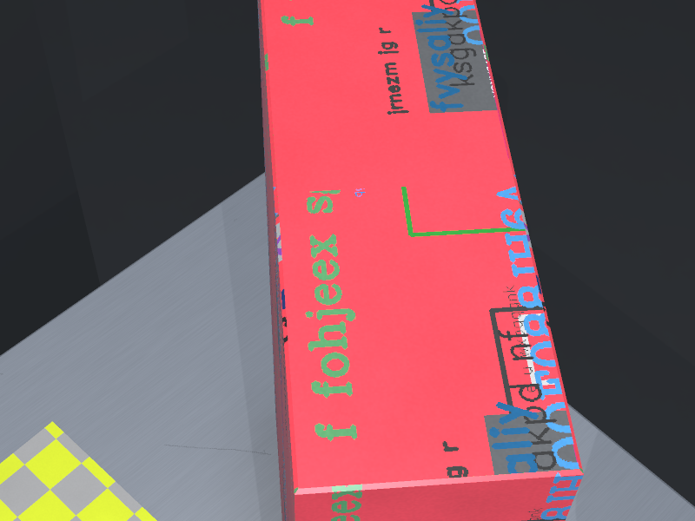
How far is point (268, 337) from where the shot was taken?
601mm

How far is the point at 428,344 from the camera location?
23.8 cm

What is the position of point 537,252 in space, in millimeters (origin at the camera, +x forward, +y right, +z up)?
(1711, 272, 12)

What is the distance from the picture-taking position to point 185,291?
0.62 metres

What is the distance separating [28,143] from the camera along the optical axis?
0.91m

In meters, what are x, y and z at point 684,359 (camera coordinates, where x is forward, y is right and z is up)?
(1.608, 0.453, -0.133)

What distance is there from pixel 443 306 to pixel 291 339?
32 mm

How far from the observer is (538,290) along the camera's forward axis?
0.25 metres

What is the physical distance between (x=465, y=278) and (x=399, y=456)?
0.04 meters

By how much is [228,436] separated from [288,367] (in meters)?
0.34

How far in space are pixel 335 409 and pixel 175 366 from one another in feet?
1.22

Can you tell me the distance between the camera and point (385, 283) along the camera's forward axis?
0.25 metres

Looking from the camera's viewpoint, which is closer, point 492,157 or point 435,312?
point 435,312

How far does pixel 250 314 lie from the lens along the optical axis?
1.997 feet

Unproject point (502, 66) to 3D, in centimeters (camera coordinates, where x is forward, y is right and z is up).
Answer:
(193.7, 25.1, 31.5)

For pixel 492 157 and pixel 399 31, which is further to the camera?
pixel 399 31

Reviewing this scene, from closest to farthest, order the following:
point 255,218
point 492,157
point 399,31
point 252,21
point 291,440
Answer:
point 291,440, point 492,157, point 399,31, point 255,218, point 252,21

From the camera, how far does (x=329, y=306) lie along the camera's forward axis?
24.3 centimetres

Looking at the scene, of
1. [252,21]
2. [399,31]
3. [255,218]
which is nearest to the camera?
[399,31]

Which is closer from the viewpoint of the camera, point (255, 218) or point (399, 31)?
point (399, 31)

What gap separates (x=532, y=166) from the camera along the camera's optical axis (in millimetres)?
1809

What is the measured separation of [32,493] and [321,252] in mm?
343

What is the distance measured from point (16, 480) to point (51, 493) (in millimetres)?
18
